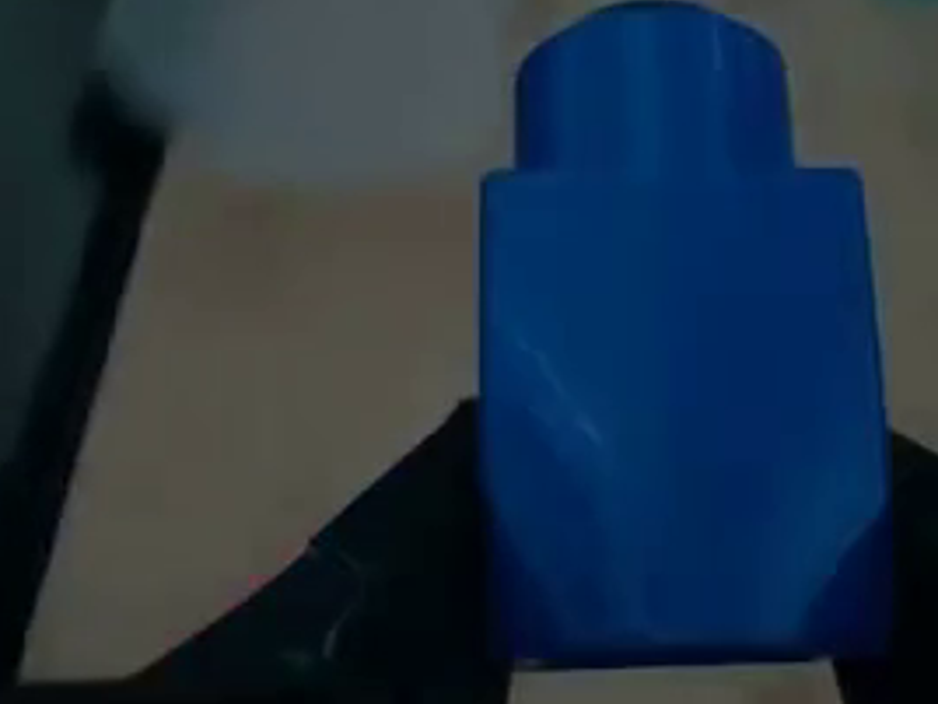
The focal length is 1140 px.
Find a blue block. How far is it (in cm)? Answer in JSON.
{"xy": [684, 457], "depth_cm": 8.2}
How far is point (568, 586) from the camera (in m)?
0.080
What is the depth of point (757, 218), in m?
0.089
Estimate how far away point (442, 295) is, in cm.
35.7
